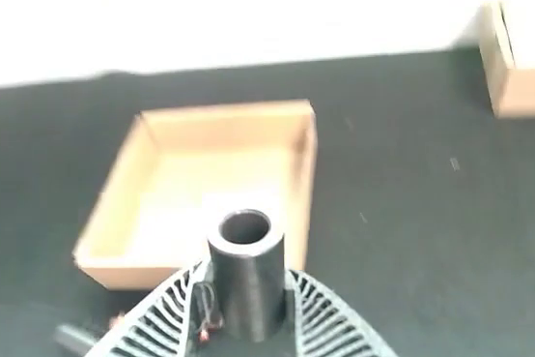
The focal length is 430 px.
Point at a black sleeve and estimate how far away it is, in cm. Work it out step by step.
Pixel: (245, 266)
Edges: (213, 281), (285, 271)
Size in the image = √((285 - 213)² + (281 - 271)²) = 73 px
Actual size ≈ 1.9 cm
Distance from the camera = focal length · actual size / size in the image = 430 · 1.9 / 73 = 11.2 cm
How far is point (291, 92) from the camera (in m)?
0.443
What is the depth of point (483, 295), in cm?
28.6
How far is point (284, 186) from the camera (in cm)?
37.1
